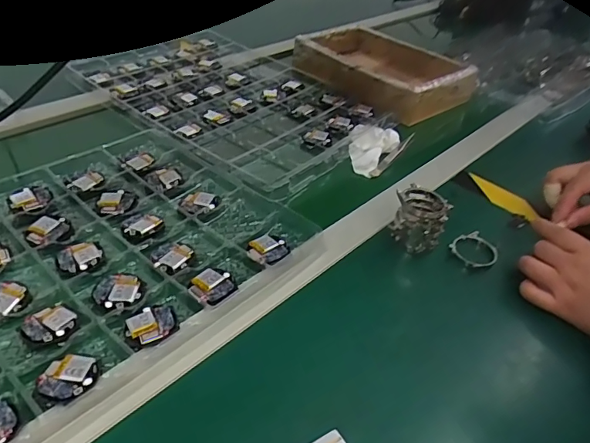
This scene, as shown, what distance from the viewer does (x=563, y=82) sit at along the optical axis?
87.2 centimetres

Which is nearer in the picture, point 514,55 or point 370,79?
point 370,79

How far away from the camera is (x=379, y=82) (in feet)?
2.453

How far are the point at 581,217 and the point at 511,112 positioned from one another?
1.011 ft

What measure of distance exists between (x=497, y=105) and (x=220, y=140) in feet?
1.689

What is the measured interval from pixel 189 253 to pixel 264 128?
10.90 inches

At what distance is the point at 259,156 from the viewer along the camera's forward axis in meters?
0.630

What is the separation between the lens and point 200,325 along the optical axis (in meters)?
0.400

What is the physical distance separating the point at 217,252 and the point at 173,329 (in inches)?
3.90

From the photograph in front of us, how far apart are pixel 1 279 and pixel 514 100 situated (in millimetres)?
801

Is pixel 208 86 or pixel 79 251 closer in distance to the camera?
pixel 79 251

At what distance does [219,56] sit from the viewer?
0.861m

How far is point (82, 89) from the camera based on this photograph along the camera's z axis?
2.406 ft

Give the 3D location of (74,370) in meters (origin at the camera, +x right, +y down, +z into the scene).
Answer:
(-0.162, 0.110, 0.357)

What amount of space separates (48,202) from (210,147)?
0.700 feet

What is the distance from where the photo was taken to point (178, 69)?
2.632ft

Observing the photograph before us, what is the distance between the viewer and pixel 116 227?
497 millimetres

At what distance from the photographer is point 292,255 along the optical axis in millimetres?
474

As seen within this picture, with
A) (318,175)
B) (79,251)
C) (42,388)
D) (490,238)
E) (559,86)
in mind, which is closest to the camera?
(42,388)

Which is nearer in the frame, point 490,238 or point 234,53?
point 490,238

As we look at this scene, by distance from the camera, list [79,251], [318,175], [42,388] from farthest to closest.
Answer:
[318,175]
[79,251]
[42,388]

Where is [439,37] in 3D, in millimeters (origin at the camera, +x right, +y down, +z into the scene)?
(395, -501, 1324)

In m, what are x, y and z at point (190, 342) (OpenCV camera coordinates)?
(-0.083, 0.096, 0.387)
